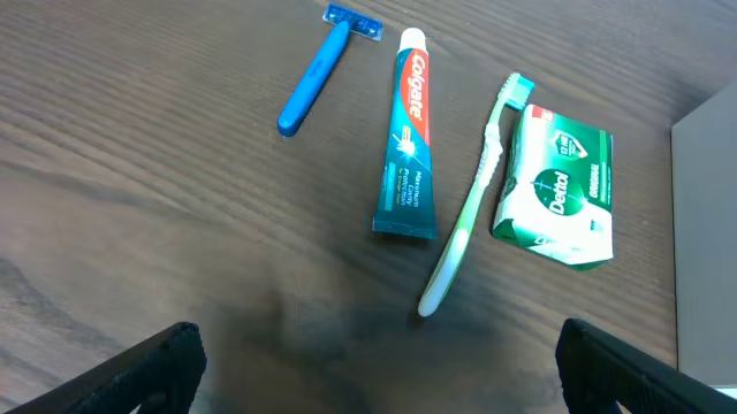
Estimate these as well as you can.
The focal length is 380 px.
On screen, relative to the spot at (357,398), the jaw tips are higher.
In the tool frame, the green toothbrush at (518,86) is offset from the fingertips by 10 cm to the right, 3 cm up and 19 cm forward.
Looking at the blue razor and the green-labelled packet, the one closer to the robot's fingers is the green-labelled packet.
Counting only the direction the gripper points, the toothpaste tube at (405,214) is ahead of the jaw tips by 10 cm.
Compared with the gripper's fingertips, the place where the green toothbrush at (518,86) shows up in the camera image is higher.
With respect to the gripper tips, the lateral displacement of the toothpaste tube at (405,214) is 2 cm to the right.
